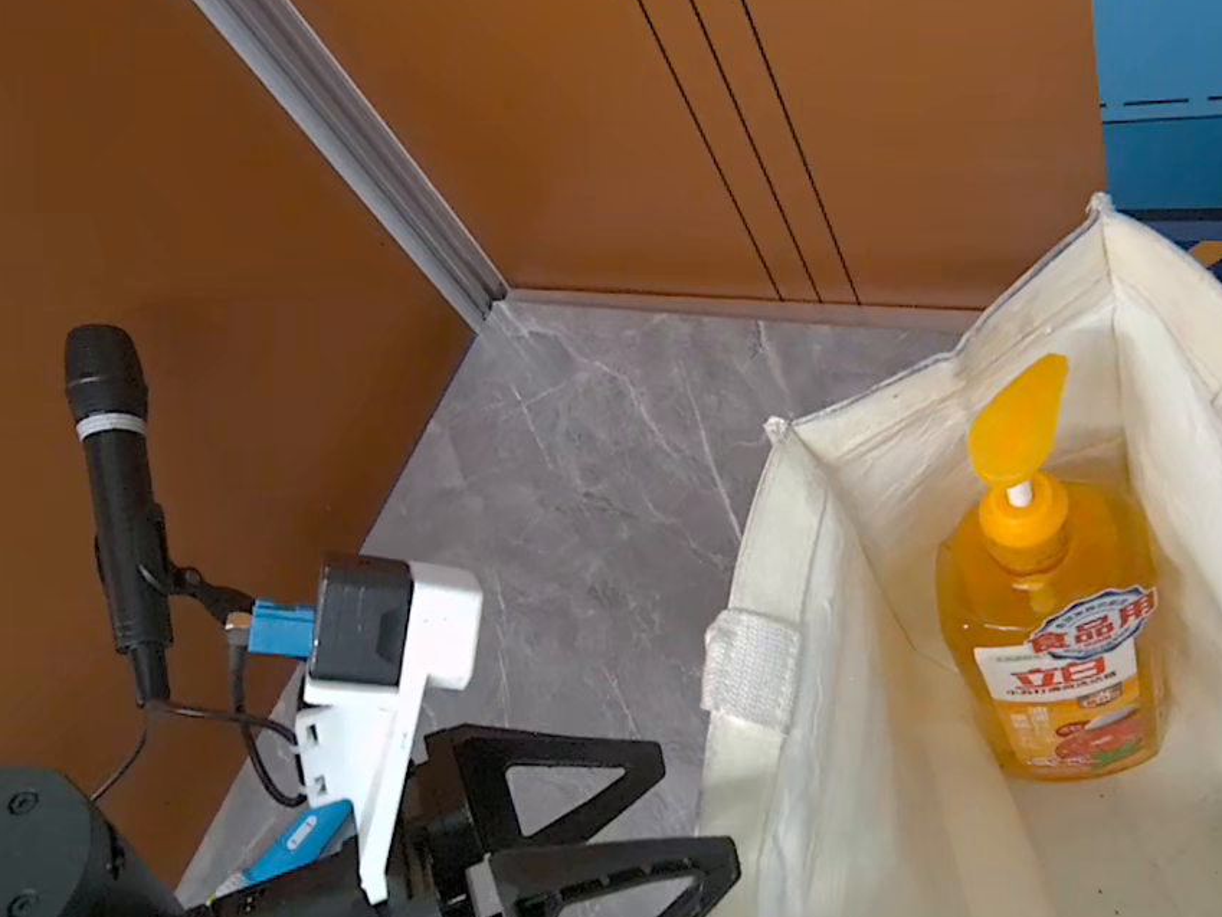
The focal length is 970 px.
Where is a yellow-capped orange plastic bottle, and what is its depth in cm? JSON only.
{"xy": [1044, 565], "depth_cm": 39.1}
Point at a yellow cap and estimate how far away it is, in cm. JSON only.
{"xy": [1015, 432], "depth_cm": 35.2}
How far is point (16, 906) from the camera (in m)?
0.230
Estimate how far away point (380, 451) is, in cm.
92.4
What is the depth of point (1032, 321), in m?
0.370
